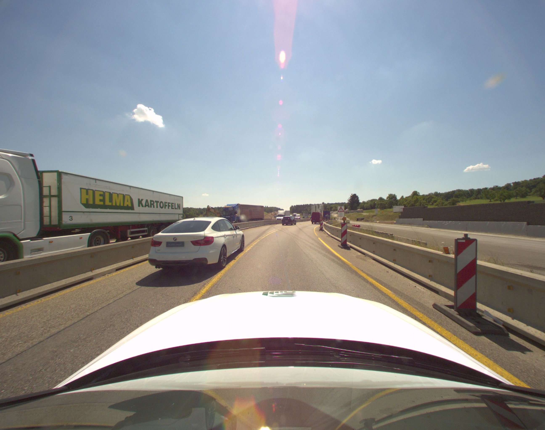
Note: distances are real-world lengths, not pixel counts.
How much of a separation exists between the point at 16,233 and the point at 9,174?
1902mm

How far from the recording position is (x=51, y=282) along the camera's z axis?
4.32 meters

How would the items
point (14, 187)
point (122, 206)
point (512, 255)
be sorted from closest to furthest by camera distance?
point (14, 187) < point (122, 206) < point (512, 255)

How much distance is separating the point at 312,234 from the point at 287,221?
16.7m

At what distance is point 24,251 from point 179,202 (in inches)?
469

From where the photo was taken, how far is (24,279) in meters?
3.86

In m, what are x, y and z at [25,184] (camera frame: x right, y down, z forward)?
(-8.74, -0.99, 7.11)

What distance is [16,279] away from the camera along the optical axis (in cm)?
374

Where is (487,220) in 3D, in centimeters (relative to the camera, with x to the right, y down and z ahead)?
(3559, 117, 3432)

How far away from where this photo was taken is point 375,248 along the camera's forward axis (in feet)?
23.9

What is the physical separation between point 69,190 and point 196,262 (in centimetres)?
876

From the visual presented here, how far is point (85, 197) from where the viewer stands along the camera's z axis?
9.38 m

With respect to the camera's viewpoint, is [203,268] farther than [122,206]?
No

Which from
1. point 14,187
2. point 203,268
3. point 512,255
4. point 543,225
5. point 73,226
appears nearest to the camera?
point 203,268

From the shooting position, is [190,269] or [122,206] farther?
[122,206]

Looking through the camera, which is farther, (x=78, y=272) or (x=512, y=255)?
(x=512, y=255)

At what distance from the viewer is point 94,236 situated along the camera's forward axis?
969 cm

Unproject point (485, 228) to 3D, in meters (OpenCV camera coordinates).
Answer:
(35.41, 2.40, 34.52)

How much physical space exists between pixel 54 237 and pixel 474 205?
5290 centimetres

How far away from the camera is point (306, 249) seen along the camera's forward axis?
9557mm

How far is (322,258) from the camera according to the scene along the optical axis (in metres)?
7.40

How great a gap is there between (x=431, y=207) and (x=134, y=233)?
56.1 metres

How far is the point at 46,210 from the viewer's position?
7.69 m
